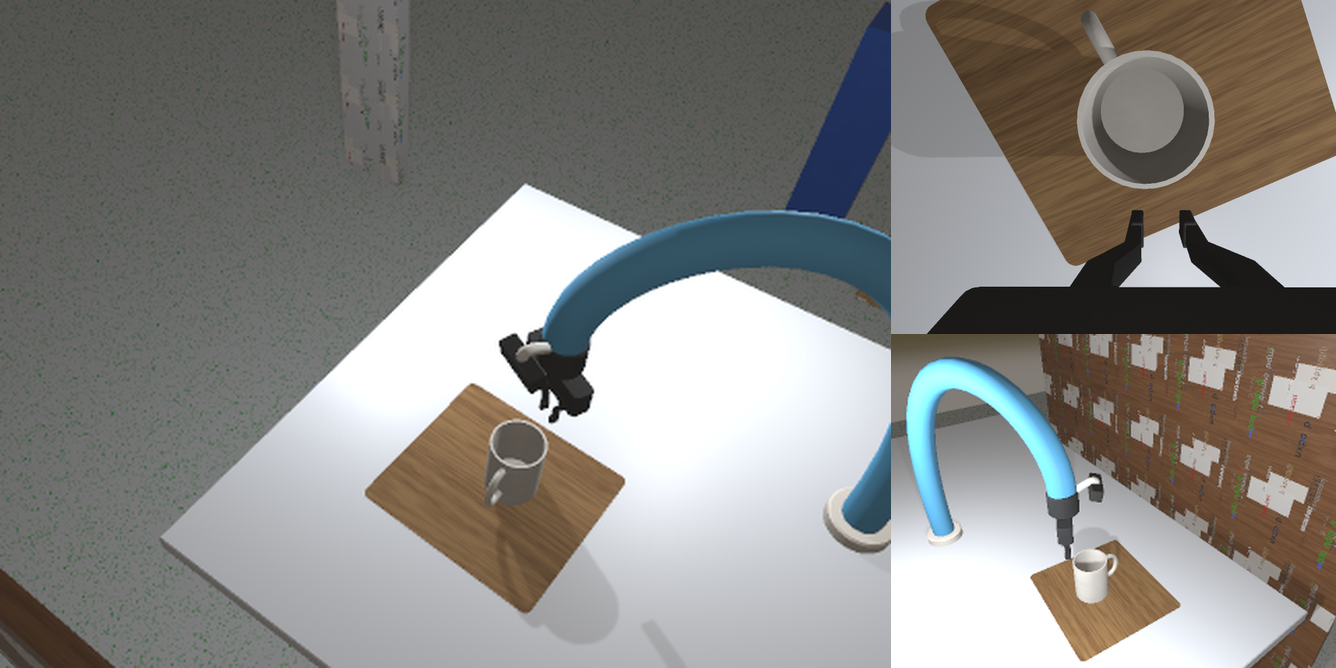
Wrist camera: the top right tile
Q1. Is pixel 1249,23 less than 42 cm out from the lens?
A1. Yep

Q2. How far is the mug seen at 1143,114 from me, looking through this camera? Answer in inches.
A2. About 9.9 in

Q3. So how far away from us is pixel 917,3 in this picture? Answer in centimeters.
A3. About 25.0 cm

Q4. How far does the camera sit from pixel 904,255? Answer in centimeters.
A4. About 30.6 cm

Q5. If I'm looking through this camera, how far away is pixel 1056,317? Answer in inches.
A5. About 2.6 in

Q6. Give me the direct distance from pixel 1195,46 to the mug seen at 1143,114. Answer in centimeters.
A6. About 6.8 cm

